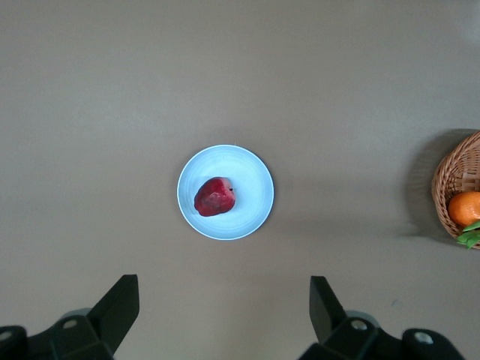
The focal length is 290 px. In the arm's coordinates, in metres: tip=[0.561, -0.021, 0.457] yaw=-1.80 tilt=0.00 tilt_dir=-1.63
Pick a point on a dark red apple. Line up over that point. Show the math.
Dark red apple: pixel (215, 195)
Where the gripper would land: (237, 193)
Gap right in the image ≈ -0.041 m
Gap up in the image ≈ 0.006 m
Image right, in the arm's axes = (cos(yaw), sin(yaw)) = (cos(-1.80), sin(-1.80)) = (-0.227, -0.974)
Image up, in the arm's axes = (-sin(yaw), cos(yaw)) = (0.974, -0.227)
Move = gap right · image right + gap up · image up = -0.041 · (-0.227, -0.974) + 0.006 · (0.974, -0.227) = (0.015, 0.039) m
Target = tip + move = (0.561, -0.021) + (0.015, 0.039) = (0.576, 0.018) m
Length of the move = √(0.015² + 0.039²) = 0.042 m
Lined up before moving (within 0.02 m)? 0.042 ≥ 0.02, so no
